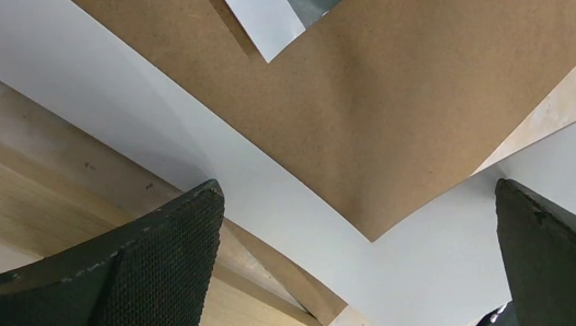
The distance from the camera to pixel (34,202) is thirteen centimetres.
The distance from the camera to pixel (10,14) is twelve centimetres.
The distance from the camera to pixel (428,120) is nineteen centimetres.
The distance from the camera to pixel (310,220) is eighteen centimetres.
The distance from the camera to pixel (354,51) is seventeen centimetres.
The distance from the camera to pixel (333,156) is eighteen centimetres.
